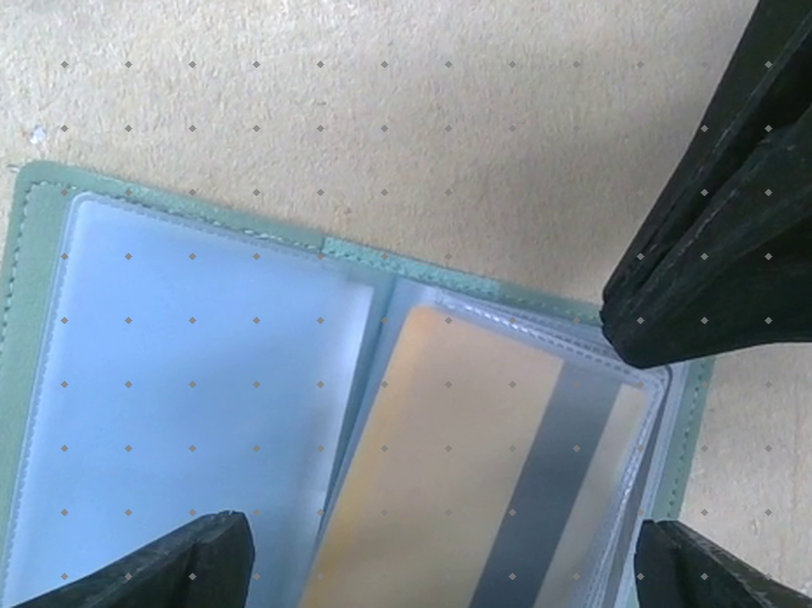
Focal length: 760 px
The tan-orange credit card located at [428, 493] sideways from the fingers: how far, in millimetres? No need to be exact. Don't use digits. Three millimetres to the left.
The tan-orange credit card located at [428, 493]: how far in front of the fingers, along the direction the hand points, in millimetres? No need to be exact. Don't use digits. Thirteen millimetres.
